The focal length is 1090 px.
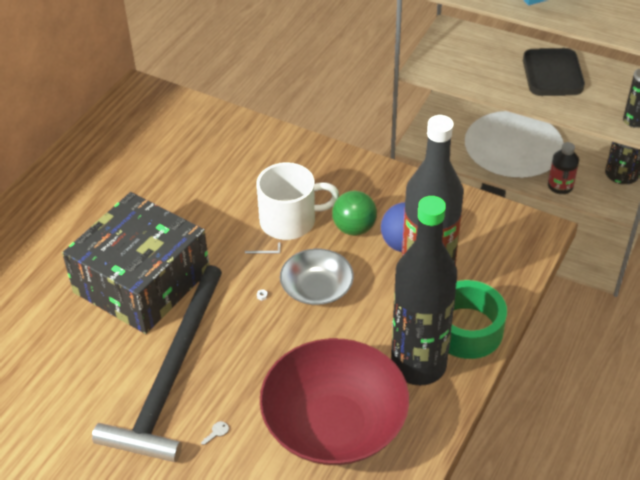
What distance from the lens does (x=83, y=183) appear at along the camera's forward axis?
1714 mm

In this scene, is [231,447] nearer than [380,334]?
Yes

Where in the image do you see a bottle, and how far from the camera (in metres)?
(424, 300), 1.313 metres

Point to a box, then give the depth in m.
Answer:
[137, 261], 1.482 m

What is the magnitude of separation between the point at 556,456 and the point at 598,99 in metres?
0.813

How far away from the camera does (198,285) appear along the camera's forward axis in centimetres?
153.9

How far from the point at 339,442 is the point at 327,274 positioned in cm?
28.2

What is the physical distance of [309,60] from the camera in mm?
3396

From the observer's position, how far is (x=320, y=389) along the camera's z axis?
1.434 m

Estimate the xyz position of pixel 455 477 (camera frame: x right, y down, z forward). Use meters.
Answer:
(0.297, 0.521, 2.390)

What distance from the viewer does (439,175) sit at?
1382 millimetres

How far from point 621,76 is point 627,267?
0.523 meters

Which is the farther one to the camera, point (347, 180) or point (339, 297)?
point (347, 180)

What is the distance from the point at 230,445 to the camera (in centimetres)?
138.5

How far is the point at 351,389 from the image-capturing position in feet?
4.701

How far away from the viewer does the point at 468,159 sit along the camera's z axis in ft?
8.904

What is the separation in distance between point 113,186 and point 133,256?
0.253 metres

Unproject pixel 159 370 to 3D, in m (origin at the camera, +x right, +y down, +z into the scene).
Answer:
(-0.212, 0.172, 1.441)

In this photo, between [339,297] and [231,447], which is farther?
[339,297]
